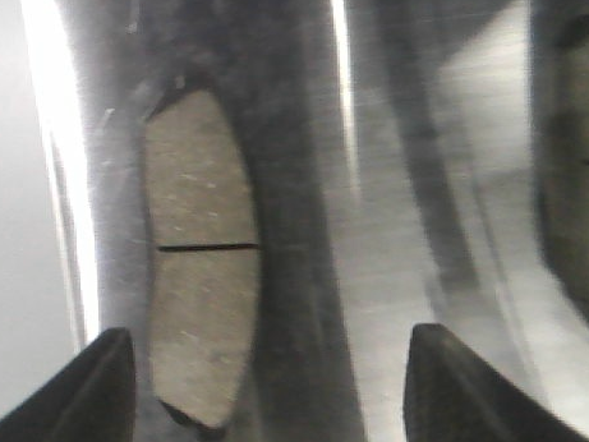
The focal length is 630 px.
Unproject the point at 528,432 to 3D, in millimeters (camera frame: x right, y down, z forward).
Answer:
(28, 26, 79)

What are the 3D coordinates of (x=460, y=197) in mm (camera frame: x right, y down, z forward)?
(56, -8, 215)

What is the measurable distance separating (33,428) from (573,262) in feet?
0.597

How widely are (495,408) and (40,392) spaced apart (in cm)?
6.4

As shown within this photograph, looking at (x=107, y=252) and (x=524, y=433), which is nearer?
(x=524, y=433)

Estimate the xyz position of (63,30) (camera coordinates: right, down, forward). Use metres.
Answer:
(-0.075, -0.062, 0.203)

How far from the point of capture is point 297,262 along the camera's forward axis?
0.683 ft

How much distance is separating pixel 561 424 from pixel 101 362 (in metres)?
0.067

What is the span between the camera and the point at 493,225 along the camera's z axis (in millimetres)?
216

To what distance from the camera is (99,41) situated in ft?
0.670

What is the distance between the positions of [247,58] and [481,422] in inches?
6.10

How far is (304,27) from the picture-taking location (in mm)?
211

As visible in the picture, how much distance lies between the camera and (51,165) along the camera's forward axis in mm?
202

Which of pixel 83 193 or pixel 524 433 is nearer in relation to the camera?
pixel 524 433

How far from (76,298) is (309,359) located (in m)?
0.079

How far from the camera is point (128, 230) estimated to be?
20.2 centimetres

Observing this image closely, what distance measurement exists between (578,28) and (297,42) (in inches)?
3.75

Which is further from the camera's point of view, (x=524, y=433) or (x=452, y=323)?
(x=452, y=323)

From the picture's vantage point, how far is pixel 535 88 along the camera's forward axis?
219 mm

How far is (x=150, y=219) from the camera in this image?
0.647ft

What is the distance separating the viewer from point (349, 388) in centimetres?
20.9
